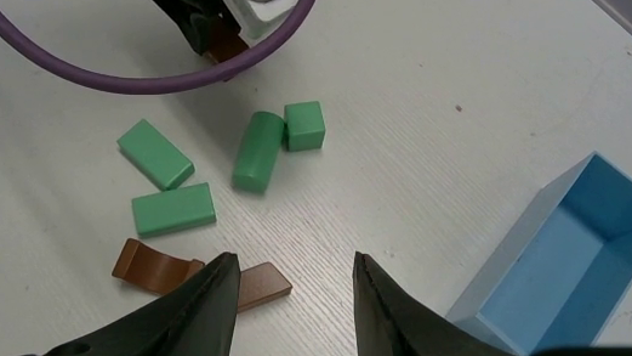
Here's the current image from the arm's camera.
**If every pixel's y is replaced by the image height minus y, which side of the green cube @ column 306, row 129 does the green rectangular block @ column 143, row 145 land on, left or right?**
Left.

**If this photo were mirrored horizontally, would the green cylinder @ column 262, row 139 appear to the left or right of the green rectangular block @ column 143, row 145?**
Left.

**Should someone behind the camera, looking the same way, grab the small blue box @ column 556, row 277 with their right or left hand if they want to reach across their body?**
Left.

